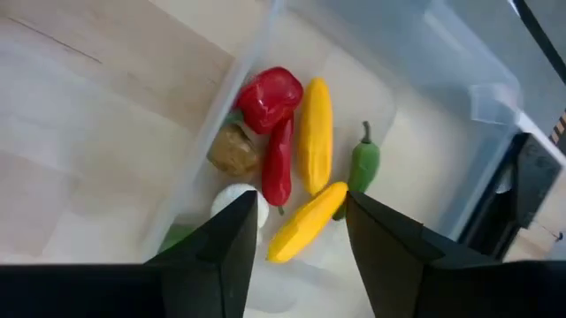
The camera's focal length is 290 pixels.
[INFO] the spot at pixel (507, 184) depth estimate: 0.226 m
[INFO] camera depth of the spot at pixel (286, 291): 0.191 m
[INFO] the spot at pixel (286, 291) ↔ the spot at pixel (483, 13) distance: 0.237 m
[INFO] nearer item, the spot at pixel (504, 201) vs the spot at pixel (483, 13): The spot at pixel (483, 13)
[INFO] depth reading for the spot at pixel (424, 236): 0.071 m
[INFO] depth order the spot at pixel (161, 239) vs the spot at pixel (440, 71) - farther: The spot at pixel (440, 71)
